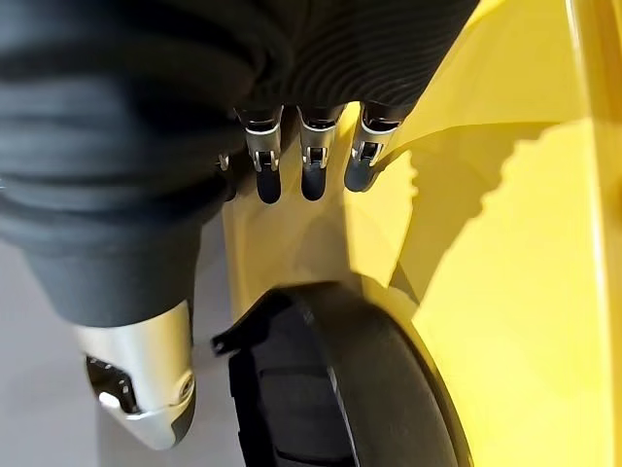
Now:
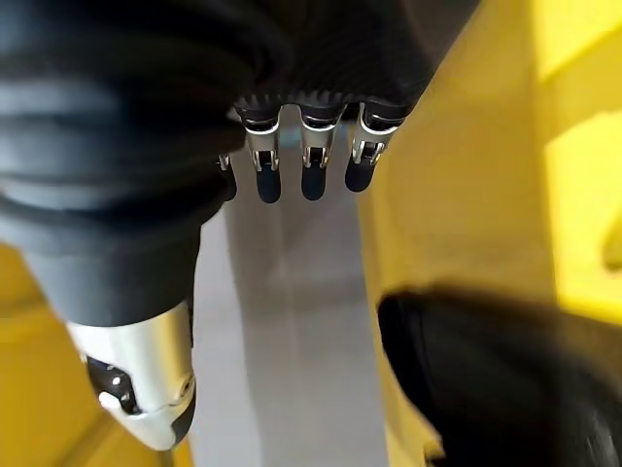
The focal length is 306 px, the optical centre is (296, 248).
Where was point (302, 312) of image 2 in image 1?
hidden
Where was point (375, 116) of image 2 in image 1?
on the gripper
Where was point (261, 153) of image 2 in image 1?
on the gripper
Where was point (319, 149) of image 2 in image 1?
on the gripper
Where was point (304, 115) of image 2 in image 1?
on the gripper
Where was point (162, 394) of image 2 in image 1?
on the gripper
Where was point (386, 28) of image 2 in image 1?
on the gripper
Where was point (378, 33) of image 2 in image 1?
on the gripper
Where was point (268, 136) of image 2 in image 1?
on the gripper
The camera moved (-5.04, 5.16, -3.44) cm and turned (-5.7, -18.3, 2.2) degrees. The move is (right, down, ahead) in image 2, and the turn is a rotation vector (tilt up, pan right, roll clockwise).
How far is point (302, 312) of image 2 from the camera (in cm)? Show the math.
Same point in image 1: hidden, so can't triangulate
Estimated depth ~ 58.0 cm
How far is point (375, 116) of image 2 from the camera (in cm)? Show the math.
Same point in image 1: it moves with the camera, so can't triangulate
Estimated depth ~ 12.3 cm
